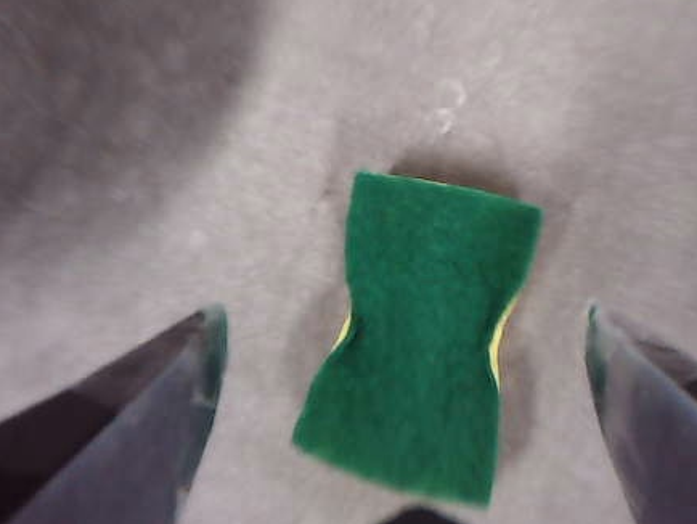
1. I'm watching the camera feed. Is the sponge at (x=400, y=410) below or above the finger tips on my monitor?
below
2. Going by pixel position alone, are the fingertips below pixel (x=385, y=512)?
no
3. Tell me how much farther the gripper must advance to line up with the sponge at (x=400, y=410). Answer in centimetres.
8.0 centimetres
